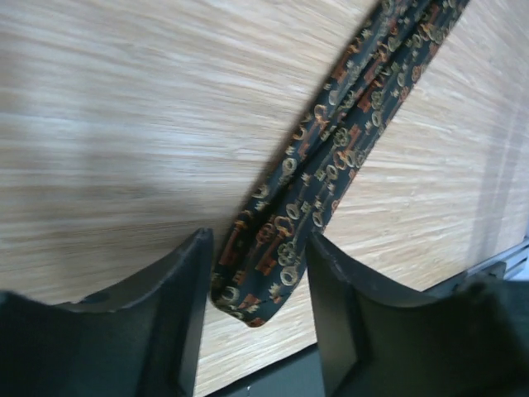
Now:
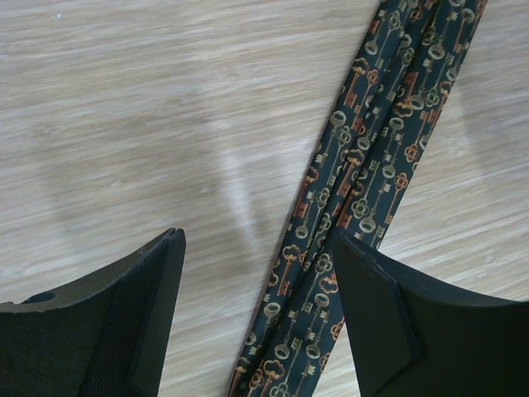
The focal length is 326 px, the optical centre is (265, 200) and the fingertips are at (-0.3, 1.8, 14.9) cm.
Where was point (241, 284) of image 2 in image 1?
[264, 127]
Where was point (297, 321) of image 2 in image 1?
[310, 185]
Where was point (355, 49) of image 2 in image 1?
out of view
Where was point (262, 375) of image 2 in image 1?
[272, 229]
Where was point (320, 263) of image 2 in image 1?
[338, 135]
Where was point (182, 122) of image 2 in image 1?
out of view
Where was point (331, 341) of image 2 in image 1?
[329, 214]
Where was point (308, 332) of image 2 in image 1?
[315, 200]
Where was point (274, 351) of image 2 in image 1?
[285, 209]
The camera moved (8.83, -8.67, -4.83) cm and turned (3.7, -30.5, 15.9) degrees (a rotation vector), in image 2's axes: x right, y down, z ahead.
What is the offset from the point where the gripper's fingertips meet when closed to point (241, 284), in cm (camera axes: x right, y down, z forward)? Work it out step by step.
Same point in image 1: (264, 127)
Lens distortion: small
Without the rotation = (264, 127) rotated by (-3.7, 30.5, -15.9) degrees = (430, 118)
Disparity in x = 430 - 241 = 189 px
Pixels from centre = 430 - 265 = 165 px
Depth = (focal length * move right - pixels from centre * move ahead) / disparity = (326 * 8.83 - 165 * (-4.83)) / 189 = (2878.58 - (-796.95)) / 189 = 3675.53 / 189 = 19.4 cm
Right of the camera = (x - centre x) * depth / focal length = (241 - 265) * 19.4 / 326 = -1.4 cm
Down from the camera = (y - centre y) * depth / focal length = (284 - 200) * 19.4 / 326 = 5.0 cm
From the fingertips = (right, down, depth) - fingertips = (-1.4, 5.0, 19.4) - (-0.3, 1.8, 14.9) = (-1.1, 3.2, 4.5) cm
Would the fingertips close on that exact spot? no
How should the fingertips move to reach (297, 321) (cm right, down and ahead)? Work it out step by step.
Same point in image 1: (310, 185)
Lens distortion: small
Without the rotation = (310, 185) rotated by (-3.7, 30.5, -15.9) degrees = (515, 162)
Disparity in x = 515 - 297 = 218 px
Pixels from centre = 515 - 265 = 250 px
Depth = (focal length * move right - pixels from centre * move ahead) / disparity = (326 * 8.83 - 250 * (-4.83)) / 218 = (2878.58 - (-1207.5)) / 218 = 4086.08 / 218 = 18.7 cm
Right of the camera = (x - centre x) * depth / focal length = (297 - 265) * 18.7 / 326 = 1.8 cm
Down from the camera = (y - centre y) * depth / focal length = (321 - 200) * 18.7 / 326 = 6.9 cm
From the fingertips = (right, down, depth) - fingertips = (1.8, 6.9, 18.7) - (-0.3, 1.8, 14.9) = (2.1, 5.1, 3.8) cm
Would the fingertips close on that exact spot? no
